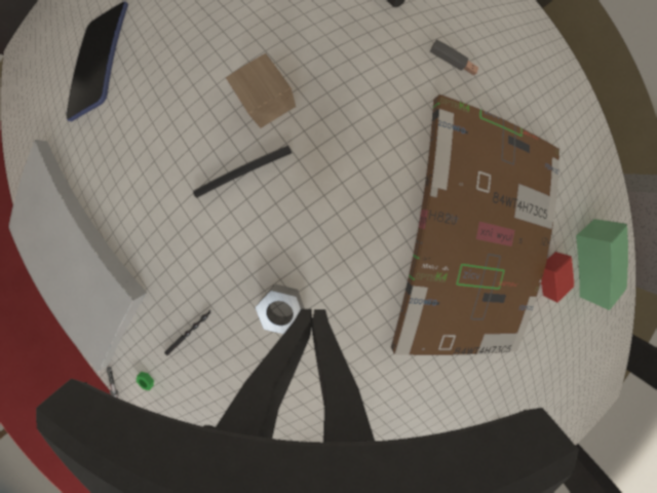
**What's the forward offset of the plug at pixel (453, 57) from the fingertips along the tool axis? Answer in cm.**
Roughly 3.9 cm ahead of the tips.

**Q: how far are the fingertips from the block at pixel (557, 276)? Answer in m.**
Distance is 0.231 m.

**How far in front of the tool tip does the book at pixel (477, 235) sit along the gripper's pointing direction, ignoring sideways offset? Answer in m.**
Roughly 0.036 m.

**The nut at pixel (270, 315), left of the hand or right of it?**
Left, no doubt.

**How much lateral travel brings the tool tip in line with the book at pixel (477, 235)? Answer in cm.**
Just about 12.9 cm to the right.

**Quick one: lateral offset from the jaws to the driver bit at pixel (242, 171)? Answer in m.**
About 0.053 m to the left, I think.

